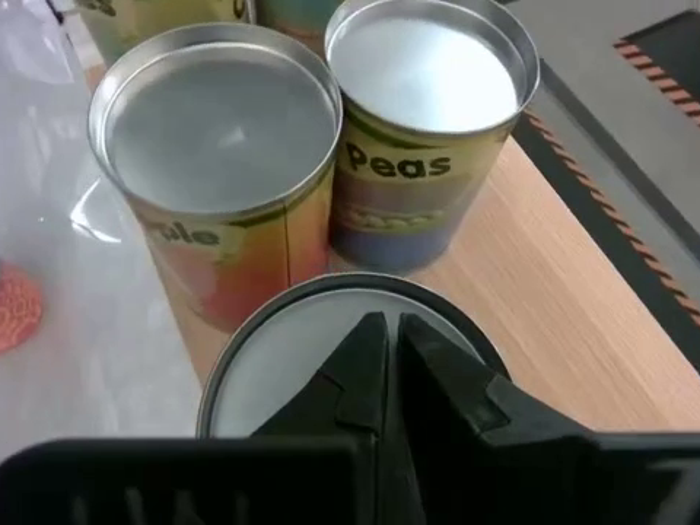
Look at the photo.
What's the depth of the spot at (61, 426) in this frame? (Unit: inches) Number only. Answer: 12.6
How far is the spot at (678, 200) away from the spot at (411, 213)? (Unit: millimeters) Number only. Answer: 1682
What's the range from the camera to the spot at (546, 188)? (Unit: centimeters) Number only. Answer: 25.2
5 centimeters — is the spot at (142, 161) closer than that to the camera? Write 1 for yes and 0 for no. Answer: 0
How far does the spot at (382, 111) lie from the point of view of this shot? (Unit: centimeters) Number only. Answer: 14.0
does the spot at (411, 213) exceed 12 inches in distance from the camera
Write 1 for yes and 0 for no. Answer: 0
